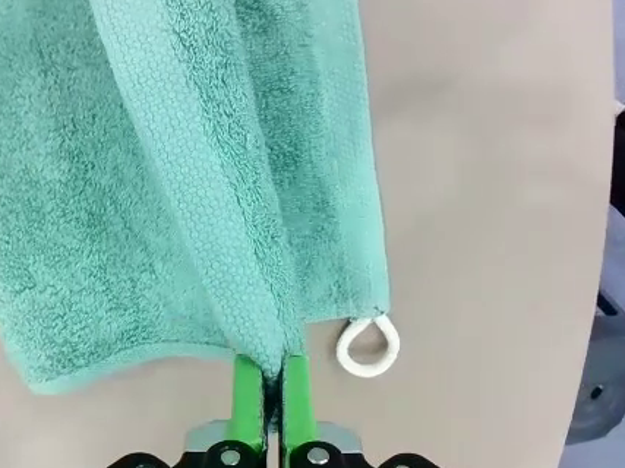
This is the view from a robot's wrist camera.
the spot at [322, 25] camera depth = 7.2 in
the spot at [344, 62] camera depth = 7.4 in
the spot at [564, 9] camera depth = 7.8 in
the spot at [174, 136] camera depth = 5.4 in
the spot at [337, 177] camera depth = 7.9 in
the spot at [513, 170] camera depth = 8.6 in
